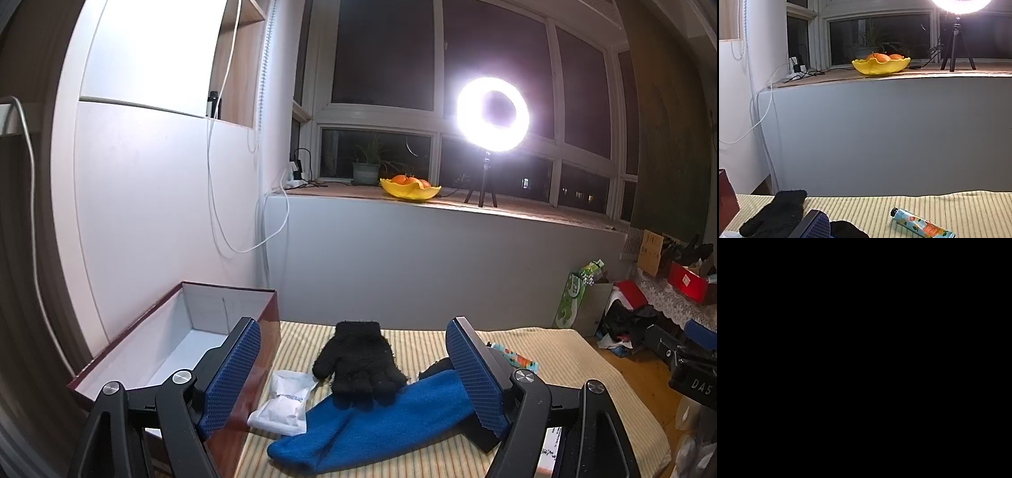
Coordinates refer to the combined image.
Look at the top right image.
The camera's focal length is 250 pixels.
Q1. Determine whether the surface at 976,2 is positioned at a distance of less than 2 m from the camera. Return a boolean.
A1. True

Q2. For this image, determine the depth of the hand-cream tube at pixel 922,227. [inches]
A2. 14.4 in

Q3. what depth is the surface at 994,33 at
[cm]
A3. 134.7 cm

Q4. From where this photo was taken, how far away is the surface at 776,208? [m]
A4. 0.468 m

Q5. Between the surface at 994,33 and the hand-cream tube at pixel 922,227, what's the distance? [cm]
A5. 138.4 cm

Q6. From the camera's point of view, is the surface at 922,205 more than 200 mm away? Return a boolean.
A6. True

